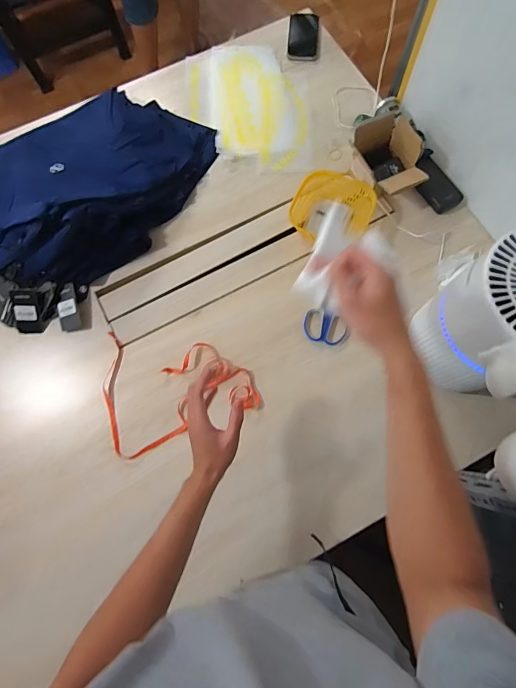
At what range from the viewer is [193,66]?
98.3 cm

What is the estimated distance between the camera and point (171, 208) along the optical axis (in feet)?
2.800

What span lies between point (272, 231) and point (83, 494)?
2.184ft

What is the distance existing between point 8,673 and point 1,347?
22.77 inches

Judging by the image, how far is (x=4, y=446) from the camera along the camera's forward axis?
2.556 feet

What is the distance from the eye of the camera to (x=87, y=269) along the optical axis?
80.9 centimetres

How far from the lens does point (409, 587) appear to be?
0.391 m

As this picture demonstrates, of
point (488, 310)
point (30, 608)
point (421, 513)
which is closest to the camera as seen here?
point (421, 513)

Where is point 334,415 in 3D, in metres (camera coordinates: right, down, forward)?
(0.147, 0.135, 0.745)

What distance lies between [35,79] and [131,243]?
65.75 inches

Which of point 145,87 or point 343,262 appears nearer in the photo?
point 343,262

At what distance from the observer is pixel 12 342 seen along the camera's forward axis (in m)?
0.829

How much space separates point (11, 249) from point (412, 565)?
2.777 ft

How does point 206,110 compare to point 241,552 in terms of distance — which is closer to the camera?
point 241,552

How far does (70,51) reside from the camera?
6.043 ft

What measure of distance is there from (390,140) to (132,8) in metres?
1.431

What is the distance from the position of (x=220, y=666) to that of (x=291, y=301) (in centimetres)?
61.7

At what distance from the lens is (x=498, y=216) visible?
2.626 feet

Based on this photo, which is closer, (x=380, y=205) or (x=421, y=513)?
(x=421, y=513)

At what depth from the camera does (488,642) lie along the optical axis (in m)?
0.272

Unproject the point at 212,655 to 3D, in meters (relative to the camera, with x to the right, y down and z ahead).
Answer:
(-0.039, 0.267, 0.343)

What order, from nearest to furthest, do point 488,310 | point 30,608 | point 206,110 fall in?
point 488,310 → point 30,608 → point 206,110

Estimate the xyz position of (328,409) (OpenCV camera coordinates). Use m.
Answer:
(0.138, 0.125, 0.750)
